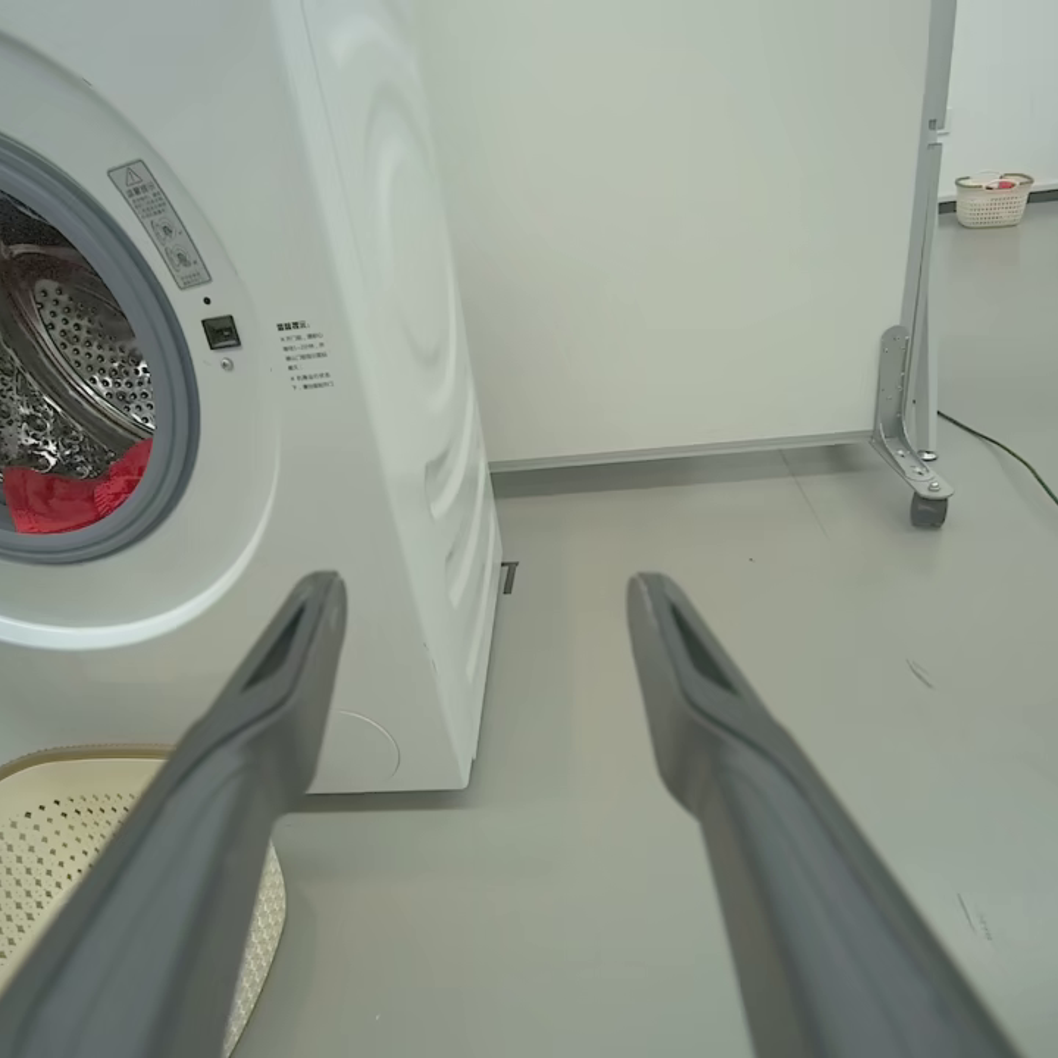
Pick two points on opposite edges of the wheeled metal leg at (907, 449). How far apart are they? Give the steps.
Real size ≈ 23.9 cm
Opposite edges: (880, 350), (928, 526)
Size in pixels = √((928 - 880)² + (526 - 350)²) = 182 px
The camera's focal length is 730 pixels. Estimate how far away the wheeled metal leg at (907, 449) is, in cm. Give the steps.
Distance = focal length · real size / size in pixels = 730 · 23.9 / 182 = 95.9 cm
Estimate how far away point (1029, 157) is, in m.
2.045
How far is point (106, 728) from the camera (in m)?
0.636
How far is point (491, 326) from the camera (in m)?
0.984
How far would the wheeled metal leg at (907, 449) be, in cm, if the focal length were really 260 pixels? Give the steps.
Distance = focal length · real size / size in pixels = 260 · 23.9 / 182 = 34.1 cm
